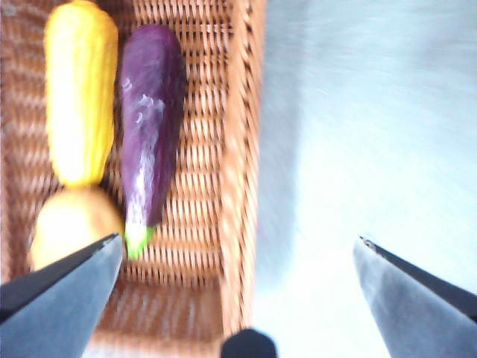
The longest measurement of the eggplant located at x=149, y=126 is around 13.5 cm.
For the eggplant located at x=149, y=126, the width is 3.7 cm.
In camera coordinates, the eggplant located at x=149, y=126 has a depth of 21.8 cm.
